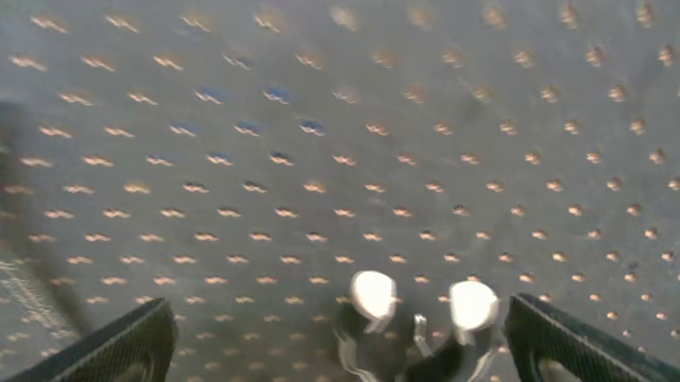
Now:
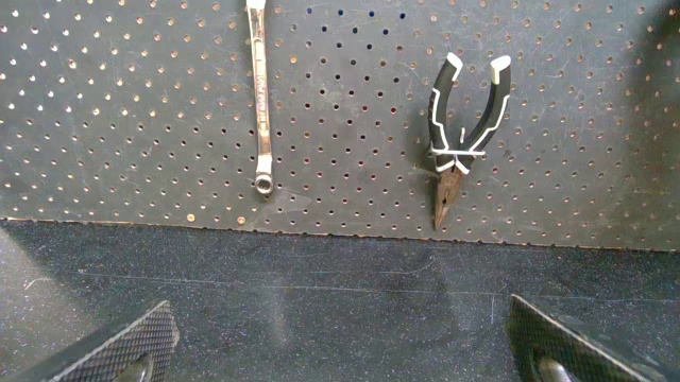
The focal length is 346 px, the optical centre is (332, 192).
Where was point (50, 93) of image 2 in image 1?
out of view
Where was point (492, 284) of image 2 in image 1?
out of view
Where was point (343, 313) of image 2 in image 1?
out of view
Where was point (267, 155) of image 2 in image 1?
hidden
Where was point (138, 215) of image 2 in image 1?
out of view
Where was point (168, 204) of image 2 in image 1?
out of view
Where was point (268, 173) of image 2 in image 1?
out of view
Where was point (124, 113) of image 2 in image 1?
out of view
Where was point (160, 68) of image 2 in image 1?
out of view
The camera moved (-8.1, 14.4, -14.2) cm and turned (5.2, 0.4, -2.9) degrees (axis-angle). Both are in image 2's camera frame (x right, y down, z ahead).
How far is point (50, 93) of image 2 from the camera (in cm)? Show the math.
Match in image 1: out of view, so can't triangulate
Depth by eye ≈ 31.4 cm
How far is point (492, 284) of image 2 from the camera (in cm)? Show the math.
Match in image 1: out of view, so can't triangulate
Depth by eye ≈ 30.9 cm
